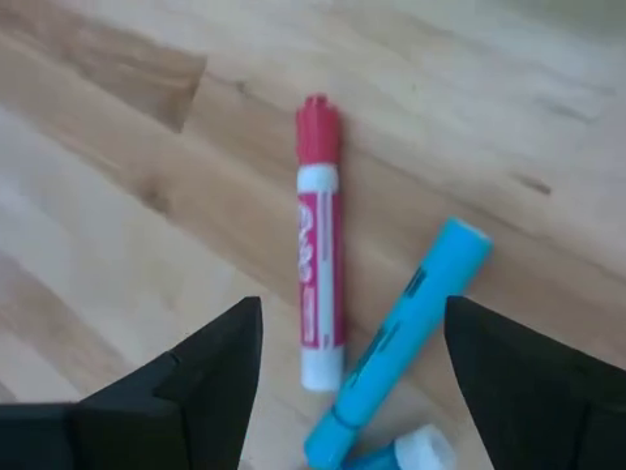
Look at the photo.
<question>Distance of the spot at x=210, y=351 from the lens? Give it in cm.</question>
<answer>7.4cm</answer>
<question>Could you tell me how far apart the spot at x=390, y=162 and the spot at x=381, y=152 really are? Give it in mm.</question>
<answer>6mm</answer>
